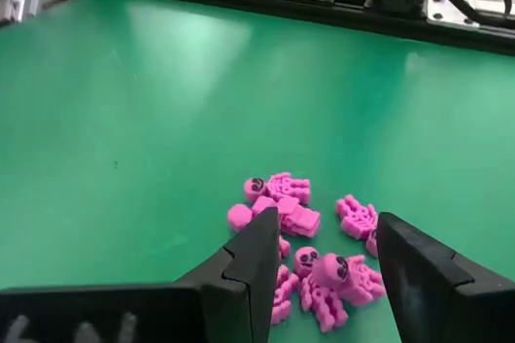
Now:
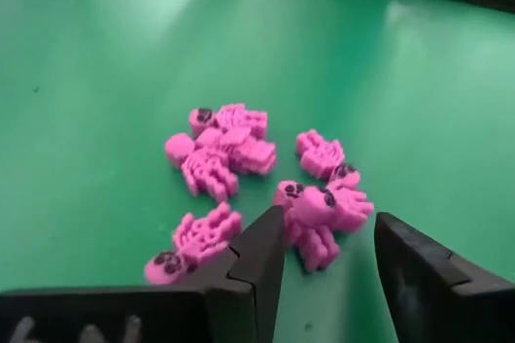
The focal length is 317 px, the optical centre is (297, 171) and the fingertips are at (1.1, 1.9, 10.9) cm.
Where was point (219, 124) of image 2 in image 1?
[270, 192]
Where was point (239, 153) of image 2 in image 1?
[289, 220]
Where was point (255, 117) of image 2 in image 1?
[299, 184]
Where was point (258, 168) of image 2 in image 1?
[306, 233]
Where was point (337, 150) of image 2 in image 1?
[372, 213]
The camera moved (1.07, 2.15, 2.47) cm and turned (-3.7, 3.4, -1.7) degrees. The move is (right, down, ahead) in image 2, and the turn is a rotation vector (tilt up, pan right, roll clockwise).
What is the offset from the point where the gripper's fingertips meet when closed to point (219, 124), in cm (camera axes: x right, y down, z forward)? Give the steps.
In image 1: (270, 192)
Lens distortion: small
Without the rotation = (270, 192) rotated by (3.7, -3.4, 1.7) degrees = (251, 170)
Shift in y = 170 - 124 = 46 px
Pixels from centre = 170 - 171 = -1 px
Depth = (focal length * move down - pixels from centre * move ahead) / shift = (317 * 2.15 - (-1) * 2.47) / 46 = (681.55 - (-2.47)) / 46 = 684.02 / 46 = 14.9 cm
Right of the camera = (x - centre x) * depth / focal length = (219 - 297) * 14.9 / 317 = -3.7 cm
Down from the camera = (y - centre y) * depth / focal length = (124 - 171) * 14.9 / 317 = -2.2 cm
Offset = (right, down, depth) - fingertips = (-3.7, -2.2, 14.9) - (1.1, 1.9, 10.9) = (-4.8, -4.1, 4.0) cm
Is that point where the fingertips would close? no
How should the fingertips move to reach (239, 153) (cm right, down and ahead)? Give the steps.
In image 1: (289, 220)
Lens distortion: small
Without the rotation = (289, 220) rotated by (3.7, -3.4, 1.7) degrees = (269, 199)
Shift in y = 199 - 153 = 46 px
Pixels from centre = 199 - 171 = 28 px
Depth = (focal length * move down - pixels from centre * move ahead) / shift = (317 * 2.15 - 28 * 2.47) / 46 = (681.55 - 69.16) / 46 = 612.39 / 46 = 13.3 cm
Right of the camera = (x - centre x) * depth / focal length = (239 - 297) * 13.3 / 317 = -2.4 cm
Down from the camera = (y - centre y) * depth / focal length = (153 - 171) * 13.3 / 317 = -0.8 cm
Offset = (right, down, depth) - fingertips = (-2.4, -0.8, 13.3) - (1.1, 1.9, 10.9) = (-3.5, -2.7, 2.4) cm
Is that point where the fingertips would close? no
